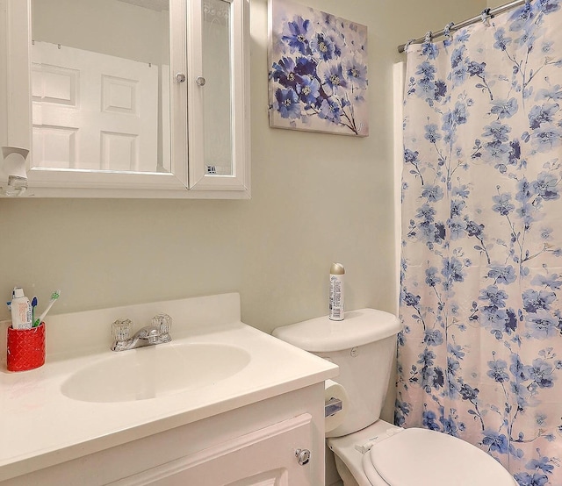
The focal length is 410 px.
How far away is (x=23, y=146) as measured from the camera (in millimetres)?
845

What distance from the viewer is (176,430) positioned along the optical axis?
2.27 feet

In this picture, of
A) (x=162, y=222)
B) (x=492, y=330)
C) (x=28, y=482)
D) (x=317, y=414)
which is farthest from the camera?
(x=492, y=330)

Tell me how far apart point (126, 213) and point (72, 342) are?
35 centimetres

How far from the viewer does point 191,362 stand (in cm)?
105

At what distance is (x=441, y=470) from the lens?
1.12m

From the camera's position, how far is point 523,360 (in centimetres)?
127

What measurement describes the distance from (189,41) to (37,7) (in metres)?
0.33

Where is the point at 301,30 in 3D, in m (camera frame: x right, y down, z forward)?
(0.07, -0.71, 1.35)

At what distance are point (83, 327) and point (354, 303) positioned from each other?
94 centimetres

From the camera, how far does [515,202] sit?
1.30 meters

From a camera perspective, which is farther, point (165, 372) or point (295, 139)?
point (295, 139)

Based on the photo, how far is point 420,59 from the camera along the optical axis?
5.05 ft

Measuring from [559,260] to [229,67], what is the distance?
1113 millimetres

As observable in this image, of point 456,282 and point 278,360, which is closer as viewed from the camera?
point 278,360

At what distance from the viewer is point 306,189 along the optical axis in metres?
1.41

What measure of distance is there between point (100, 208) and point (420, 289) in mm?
1155

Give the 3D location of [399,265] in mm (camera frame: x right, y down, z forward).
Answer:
(492, 93, 1676)

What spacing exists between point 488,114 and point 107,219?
1.24 m

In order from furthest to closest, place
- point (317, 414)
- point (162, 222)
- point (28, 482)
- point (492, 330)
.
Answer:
1. point (492, 330)
2. point (162, 222)
3. point (317, 414)
4. point (28, 482)

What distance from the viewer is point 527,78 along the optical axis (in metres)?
1.26

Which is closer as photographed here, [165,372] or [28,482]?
[28,482]

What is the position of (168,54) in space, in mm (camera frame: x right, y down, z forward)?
(-284, -475, 1021)
